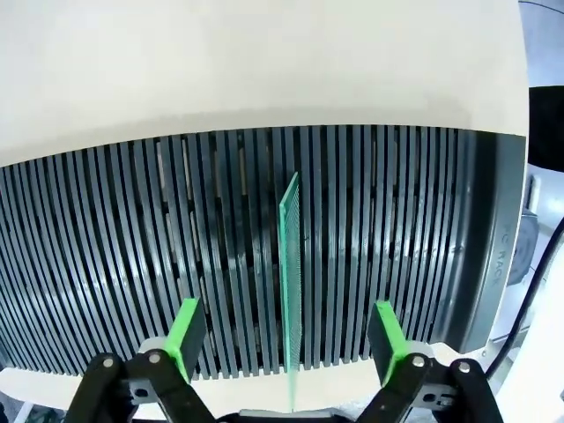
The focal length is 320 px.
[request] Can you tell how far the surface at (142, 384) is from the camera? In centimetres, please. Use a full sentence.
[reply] From the viewpoint of this photo, the surface at (142, 384) is 8.4cm away.
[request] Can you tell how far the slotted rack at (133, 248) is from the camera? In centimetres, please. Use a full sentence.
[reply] From the viewpoint of this photo, the slotted rack at (133, 248) is 18.2cm away.
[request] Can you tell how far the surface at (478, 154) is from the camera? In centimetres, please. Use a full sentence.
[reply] From the viewpoint of this photo, the surface at (478, 154) is 18.5cm away.
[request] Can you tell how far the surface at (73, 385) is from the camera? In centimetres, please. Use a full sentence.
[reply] From the viewpoint of this photo, the surface at (73, 385) is 22.9cm away.
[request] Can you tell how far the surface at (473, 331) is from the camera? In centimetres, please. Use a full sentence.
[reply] From the viewpoint of this photo, the surface at (473, 331) is 21.2cm away.
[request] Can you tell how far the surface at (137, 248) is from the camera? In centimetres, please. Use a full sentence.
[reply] From the viewpoint of this photo, the surface at (137, 248) is 18.1cm away.
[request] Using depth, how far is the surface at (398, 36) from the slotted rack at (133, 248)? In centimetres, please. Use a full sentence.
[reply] From the surface at (398, 36) to the slotted rack at (133, 248) it is 22.6cm.
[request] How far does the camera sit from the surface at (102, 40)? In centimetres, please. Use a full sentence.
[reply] The surface at (102, 40) has a depth from the camera of 15.8cm.
